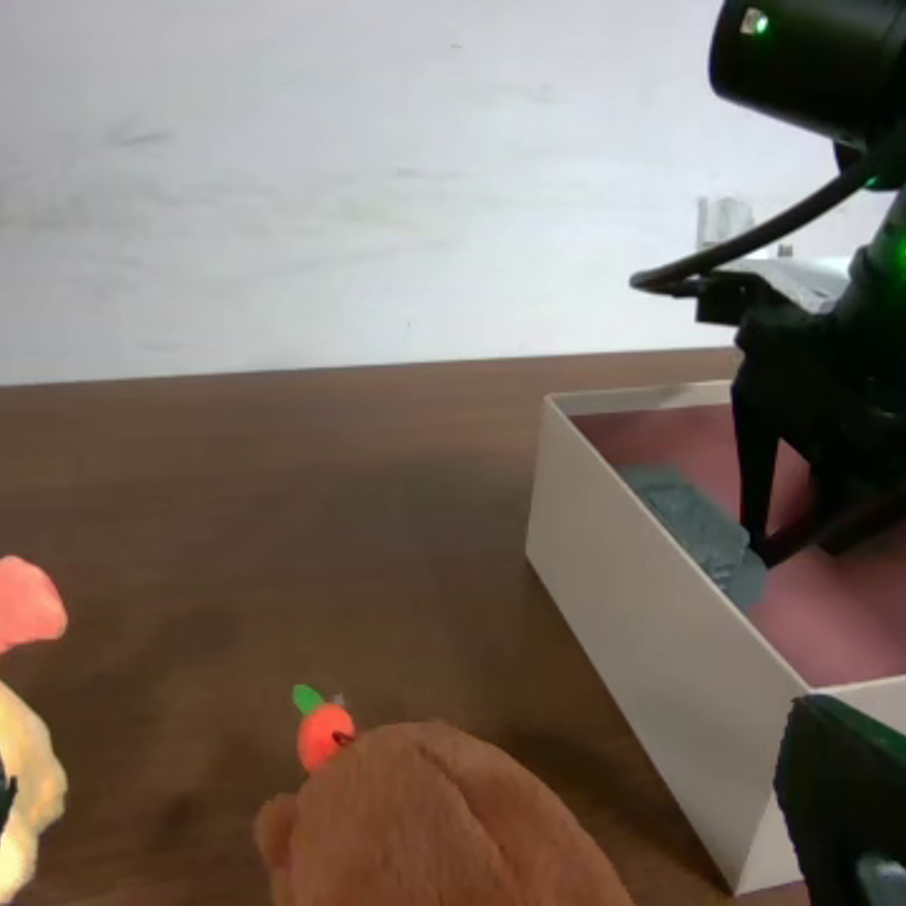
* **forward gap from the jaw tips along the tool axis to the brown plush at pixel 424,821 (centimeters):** 6
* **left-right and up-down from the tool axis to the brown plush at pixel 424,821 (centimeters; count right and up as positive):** [1, -9]
